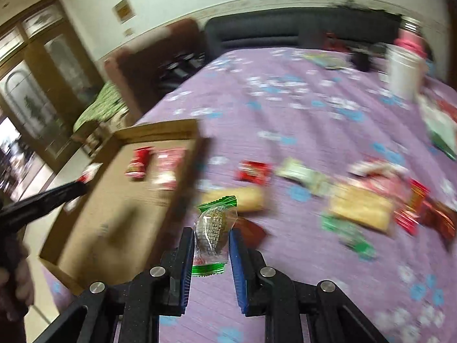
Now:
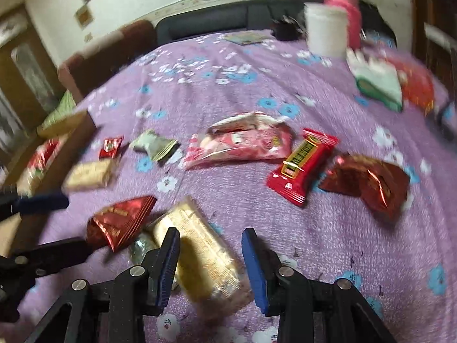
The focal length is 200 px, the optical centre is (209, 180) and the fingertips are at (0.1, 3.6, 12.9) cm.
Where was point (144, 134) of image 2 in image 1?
[287, 161]
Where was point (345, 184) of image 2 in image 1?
[432, 222]
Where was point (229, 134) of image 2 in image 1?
[370, 179]
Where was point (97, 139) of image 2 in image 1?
[215, 153]
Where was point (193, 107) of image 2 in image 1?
[320, 139]
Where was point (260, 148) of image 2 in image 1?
[394, 196]
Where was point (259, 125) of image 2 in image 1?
[387, 173]
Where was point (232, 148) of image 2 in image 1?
[377, 194]
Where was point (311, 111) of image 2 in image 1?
[408, 160]
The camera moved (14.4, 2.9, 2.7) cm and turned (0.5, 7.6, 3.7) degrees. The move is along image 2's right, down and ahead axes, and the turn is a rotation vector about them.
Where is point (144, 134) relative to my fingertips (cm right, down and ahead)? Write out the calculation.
Same point in image 1: (287, 161)
Lens distortion: too large to triangulate
Depth: about 21.6 cm
Right of the camera: about -7.5 cm
Down from the camera: about -5.4 cm
From the fingertips = (right, down, depth) - fingertips = (-7.5, -5.4, 21.6) - (0.1, 3.6, 12.9) = (-7.6, -9.0, 8.7) cm
Between the fingers? no
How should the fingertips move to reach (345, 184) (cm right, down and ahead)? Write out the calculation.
Same point in image 1: (432, 222)
Lens distortion: too large to triangulate
Depth: about 11.8 cm
Right of the camera: about 9.6 cm
Down from the camera: about 0.3 cm
From the fingertips = (right, down, depth) - fingertips = (9.6, 0.3, 11.8) - (0.1, 3.6, 12.9) = (9.5, -3.3, -1.1) cm
Between the fingers? no
